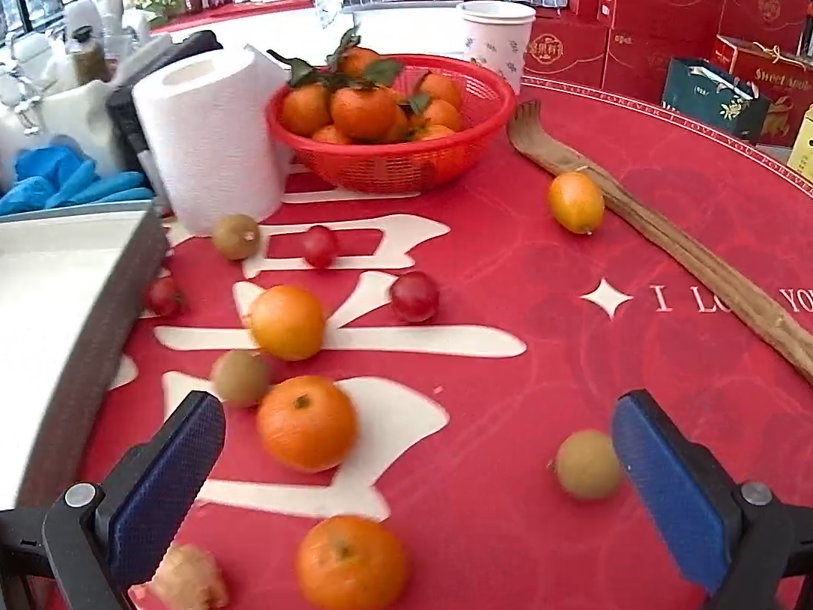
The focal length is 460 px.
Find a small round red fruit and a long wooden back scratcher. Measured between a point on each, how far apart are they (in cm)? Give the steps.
Small round red fruit: at (413, 294), depth ≈ 20.9 cm
Long wooden back scratcher: at (742, 294), depth ≈ 21.1 cm
Difference across the image ≈ 18.4 cm
Depth difference = 21.1 - 20.9 = 0.2 cm
Distance = √(difference across the image² + depth difference²) = √(18.4² + 0.2²) = 18.4 cm
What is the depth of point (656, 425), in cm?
8.7
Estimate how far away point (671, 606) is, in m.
0.114
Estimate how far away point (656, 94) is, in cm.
126.8
